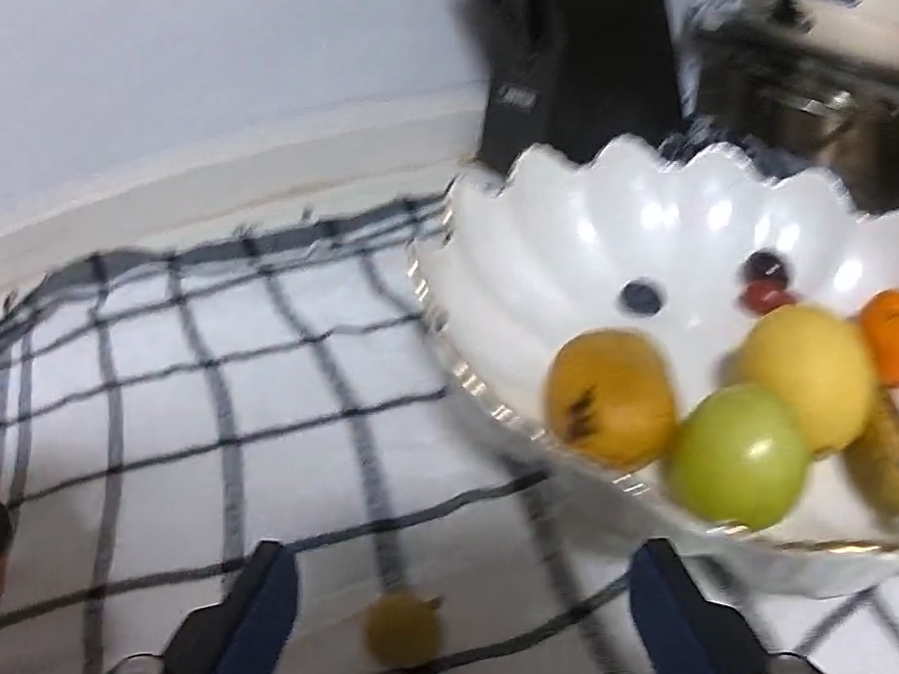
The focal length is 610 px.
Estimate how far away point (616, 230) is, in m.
0.32
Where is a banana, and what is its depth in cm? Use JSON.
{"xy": [891, 460], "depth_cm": 17.9}
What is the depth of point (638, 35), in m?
0.38
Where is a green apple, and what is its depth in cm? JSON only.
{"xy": [739, 465], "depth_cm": 17.1}
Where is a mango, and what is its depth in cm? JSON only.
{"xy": [608, 396], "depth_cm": 19.2}
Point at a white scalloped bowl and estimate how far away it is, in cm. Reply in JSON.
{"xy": [651, 215], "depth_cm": 32.1}
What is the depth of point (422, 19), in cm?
42.1
